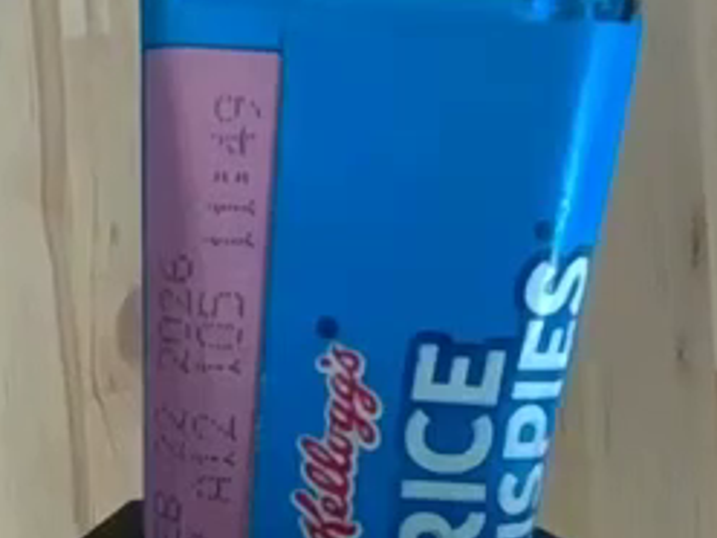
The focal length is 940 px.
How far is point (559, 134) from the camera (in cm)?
7.2
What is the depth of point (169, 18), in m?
0.07
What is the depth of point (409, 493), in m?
0.08
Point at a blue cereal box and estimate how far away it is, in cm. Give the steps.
Location: (385, 114)
Endpoints: (149, 387), (556, 401)
Size in pixels = √((556 − 149)² + (401 − 387)²) = 407 px
Actual size ≈ 3.4 cm
Distance from the camera = focal length × actual size / size in pixels = 940 × 3.4 / 407 = 7.9 cm
